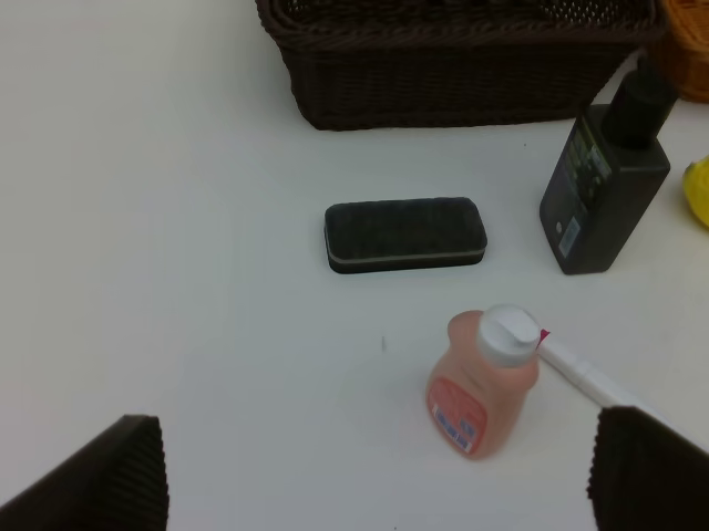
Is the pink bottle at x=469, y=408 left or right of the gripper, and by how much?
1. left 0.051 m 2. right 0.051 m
2
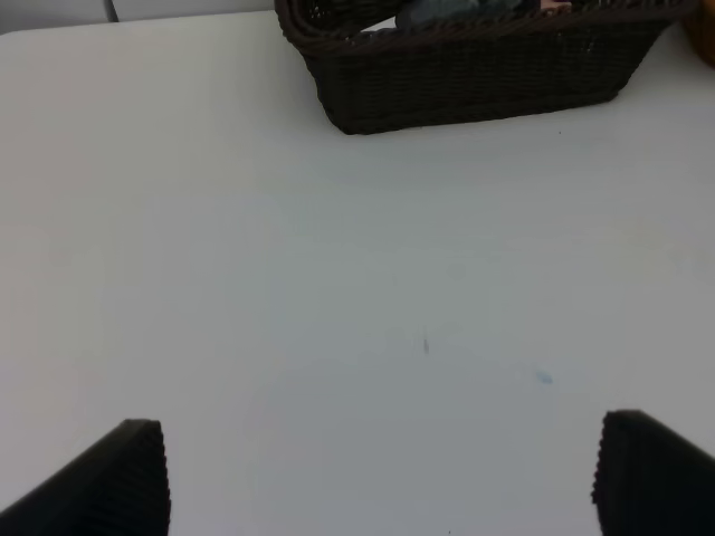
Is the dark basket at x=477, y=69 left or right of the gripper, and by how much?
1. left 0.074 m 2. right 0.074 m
2
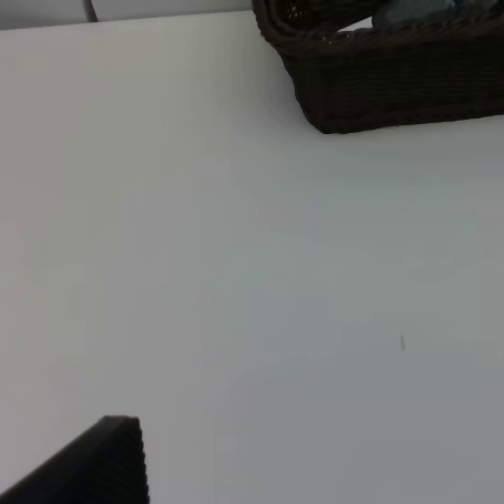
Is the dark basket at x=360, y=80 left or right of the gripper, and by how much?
right 0.012 m
